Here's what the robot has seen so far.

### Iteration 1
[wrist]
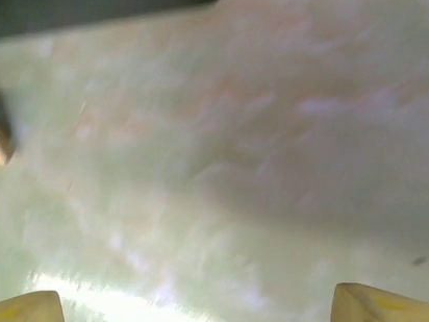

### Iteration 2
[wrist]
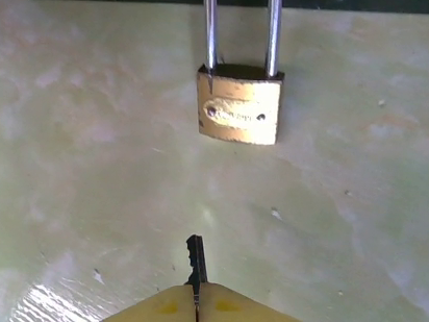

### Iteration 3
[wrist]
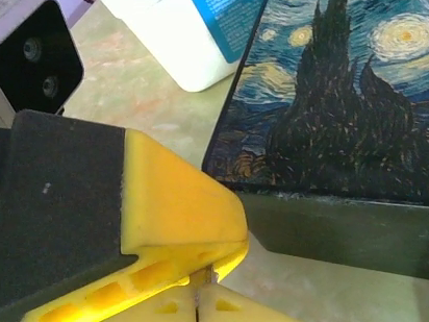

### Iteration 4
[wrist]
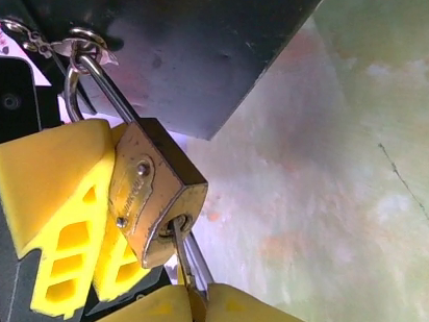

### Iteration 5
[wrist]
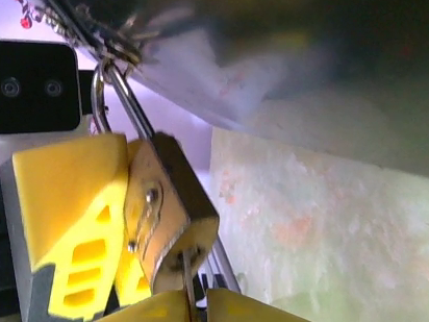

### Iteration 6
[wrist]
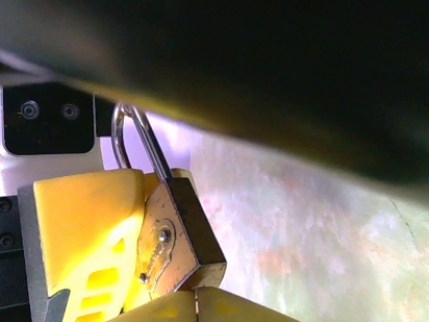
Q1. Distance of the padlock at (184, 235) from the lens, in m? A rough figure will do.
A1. around 0.09 meters

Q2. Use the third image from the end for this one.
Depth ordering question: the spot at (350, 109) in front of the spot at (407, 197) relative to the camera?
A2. no

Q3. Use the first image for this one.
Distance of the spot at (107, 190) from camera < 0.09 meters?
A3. no

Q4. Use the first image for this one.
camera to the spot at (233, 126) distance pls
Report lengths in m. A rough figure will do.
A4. around 0.17 meters

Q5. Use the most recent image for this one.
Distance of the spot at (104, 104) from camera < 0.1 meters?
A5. no

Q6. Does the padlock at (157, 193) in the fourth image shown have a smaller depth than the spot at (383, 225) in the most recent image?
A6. yes

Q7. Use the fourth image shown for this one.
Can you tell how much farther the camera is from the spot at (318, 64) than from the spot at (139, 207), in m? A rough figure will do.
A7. around 0.12 meters

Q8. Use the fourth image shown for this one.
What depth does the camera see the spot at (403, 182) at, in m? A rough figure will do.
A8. around 0.16 meters

